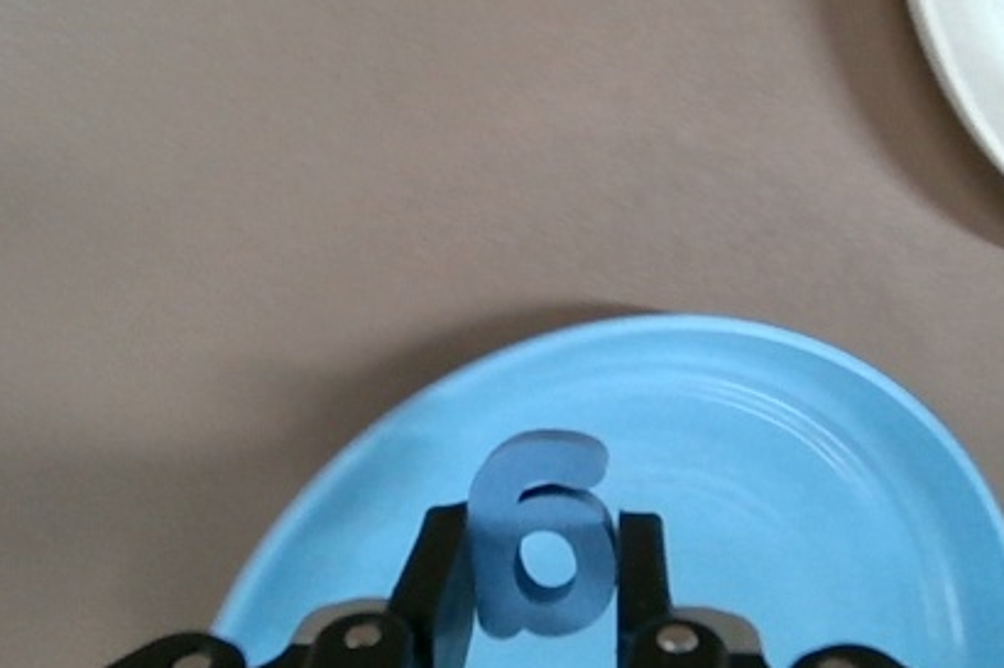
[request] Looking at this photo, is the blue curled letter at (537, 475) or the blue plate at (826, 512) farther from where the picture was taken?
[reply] The blue plate
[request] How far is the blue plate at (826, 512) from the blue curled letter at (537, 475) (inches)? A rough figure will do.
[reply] ~4 in
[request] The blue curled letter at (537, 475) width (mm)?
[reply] ~23 mm
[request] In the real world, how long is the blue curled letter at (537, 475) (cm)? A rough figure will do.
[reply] ~3 cm
